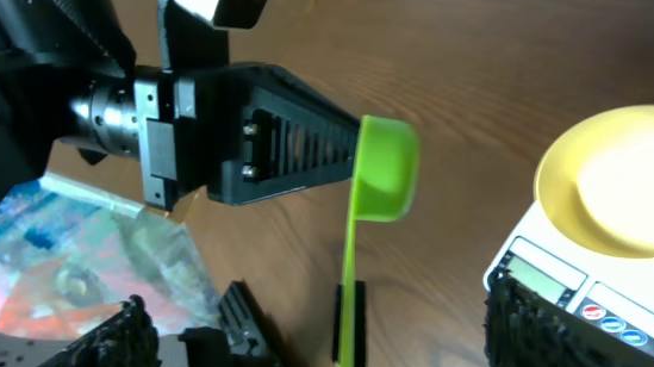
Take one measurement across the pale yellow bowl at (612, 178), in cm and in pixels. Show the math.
Actual size ≈ 11.2 cm
Edges: (612, 110), (612, 255)
Size in pixels = 255 - 110 = 145 px
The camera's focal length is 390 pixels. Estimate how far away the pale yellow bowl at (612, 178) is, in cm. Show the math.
Depth = focal length * actual size / size in pixels = 390 * 11.2 / 145 = 30.1 cm
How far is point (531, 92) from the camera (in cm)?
44.1
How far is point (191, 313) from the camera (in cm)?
111.8
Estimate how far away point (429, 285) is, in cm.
44.2
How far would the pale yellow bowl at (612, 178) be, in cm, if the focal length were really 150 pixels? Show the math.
Depth = focal length * actual size / size in pixels = 150 * 11.2 / 145 = 11.6 cm
